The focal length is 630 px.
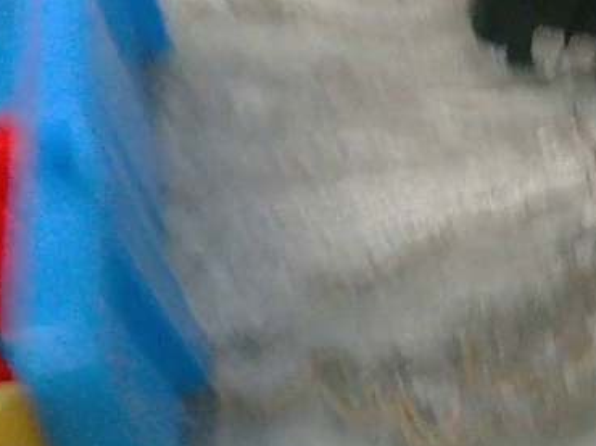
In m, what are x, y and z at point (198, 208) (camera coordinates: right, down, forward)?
(-0.034, -0.005, 0.227)

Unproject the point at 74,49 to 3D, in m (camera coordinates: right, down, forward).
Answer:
(-0.040, -0.031, 0.116)

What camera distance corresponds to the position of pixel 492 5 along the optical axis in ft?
0.687

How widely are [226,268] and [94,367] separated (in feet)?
0.391

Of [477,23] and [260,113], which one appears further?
[260,113]

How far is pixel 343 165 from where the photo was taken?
0.230m

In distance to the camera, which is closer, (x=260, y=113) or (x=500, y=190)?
(x=500, y=190)

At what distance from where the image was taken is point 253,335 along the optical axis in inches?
7.99

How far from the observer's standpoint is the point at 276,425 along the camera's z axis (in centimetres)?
18.9

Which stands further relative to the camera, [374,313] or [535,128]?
[535,128]

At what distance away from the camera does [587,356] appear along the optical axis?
0.189 meters

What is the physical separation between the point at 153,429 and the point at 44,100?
0.286 ft

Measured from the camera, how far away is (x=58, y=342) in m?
0.094

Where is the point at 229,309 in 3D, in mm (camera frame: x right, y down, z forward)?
(-21, 28, 208)

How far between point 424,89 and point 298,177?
6.4 centimetres

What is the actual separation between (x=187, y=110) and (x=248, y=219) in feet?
0.185

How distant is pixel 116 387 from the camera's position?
3.98 inches

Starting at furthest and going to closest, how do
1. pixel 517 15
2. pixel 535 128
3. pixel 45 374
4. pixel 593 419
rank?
1. pixel 535 128
2. pixel 517 15
3. pixel 593 419
4. pixel 45 374

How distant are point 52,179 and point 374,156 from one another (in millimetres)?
144

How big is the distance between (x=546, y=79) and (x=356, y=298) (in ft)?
0.394

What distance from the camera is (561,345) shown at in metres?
0.191

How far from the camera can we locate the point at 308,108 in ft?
0.800

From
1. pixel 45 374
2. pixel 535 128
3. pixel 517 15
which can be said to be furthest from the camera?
pixel 535 128
